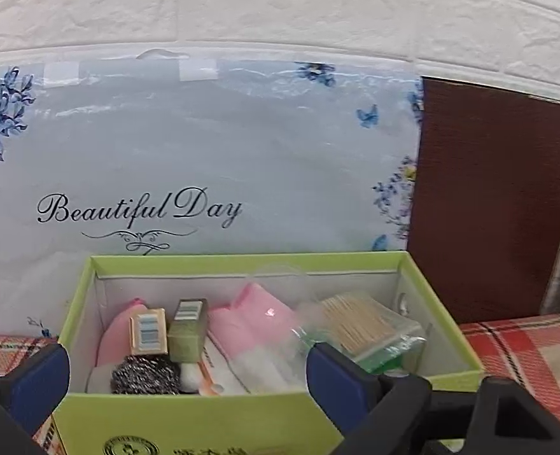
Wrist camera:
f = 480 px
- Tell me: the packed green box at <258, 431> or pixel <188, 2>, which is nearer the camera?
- the packed green box at <258, 431>
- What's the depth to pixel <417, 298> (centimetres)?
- 38.6 centimetres
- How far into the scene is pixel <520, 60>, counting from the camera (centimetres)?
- 40.9 centimetres
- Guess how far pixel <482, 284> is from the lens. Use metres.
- 0.474 metres
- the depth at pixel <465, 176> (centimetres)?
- 42.1 centimetres
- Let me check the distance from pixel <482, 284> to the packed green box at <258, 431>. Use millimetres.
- 312 millimetres
